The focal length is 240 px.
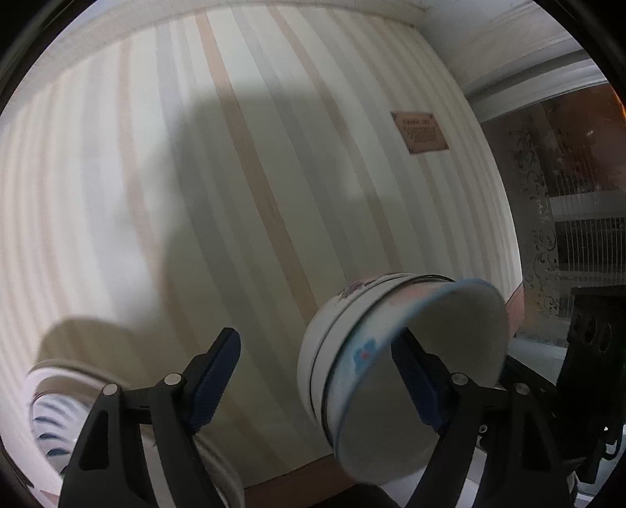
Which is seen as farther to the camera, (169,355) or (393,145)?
(393,145)

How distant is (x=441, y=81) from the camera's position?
0.23m

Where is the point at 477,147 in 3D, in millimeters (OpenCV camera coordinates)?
(224, -162, 244)

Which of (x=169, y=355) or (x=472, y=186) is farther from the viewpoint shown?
(x=472, y=186)

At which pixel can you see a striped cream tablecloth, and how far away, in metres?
[254, 176], 0.146 metres

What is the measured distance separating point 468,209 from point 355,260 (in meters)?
0.16

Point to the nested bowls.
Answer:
(391,369)

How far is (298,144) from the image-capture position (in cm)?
15.7

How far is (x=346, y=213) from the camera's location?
167 mm

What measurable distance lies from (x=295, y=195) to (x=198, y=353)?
12.0 cm

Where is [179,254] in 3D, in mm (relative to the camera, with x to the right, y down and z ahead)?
(-81, -6, 128)

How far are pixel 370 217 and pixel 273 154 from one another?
84 mm

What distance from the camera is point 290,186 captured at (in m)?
0.15

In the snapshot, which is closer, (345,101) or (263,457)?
(263,457)

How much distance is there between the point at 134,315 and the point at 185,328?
3.5 centimetres

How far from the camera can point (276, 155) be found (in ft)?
0.49

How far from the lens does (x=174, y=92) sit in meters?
0.12

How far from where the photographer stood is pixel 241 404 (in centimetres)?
13.5

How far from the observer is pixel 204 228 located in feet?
0.44
